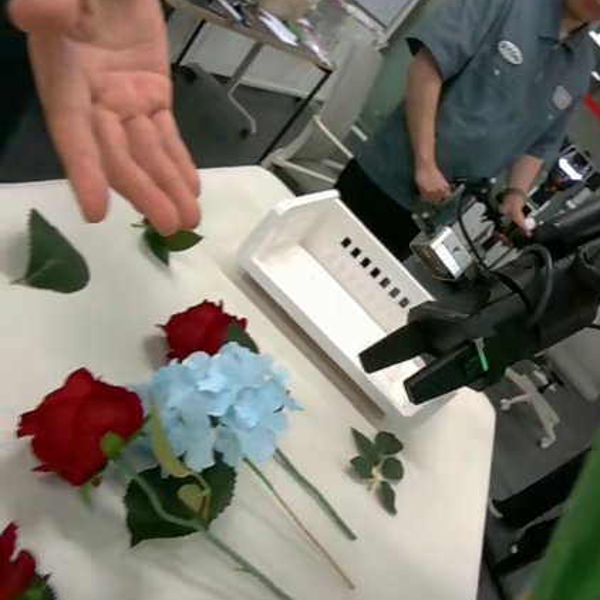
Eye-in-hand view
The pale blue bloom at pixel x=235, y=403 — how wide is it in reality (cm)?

11.6 cm

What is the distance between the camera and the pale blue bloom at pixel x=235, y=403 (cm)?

47.0 cm

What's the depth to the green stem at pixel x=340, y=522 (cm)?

61.4 cm

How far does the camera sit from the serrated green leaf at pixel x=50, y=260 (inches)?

21.2 in

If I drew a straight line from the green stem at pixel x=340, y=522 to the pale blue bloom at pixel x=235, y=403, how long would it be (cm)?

22.2 cm

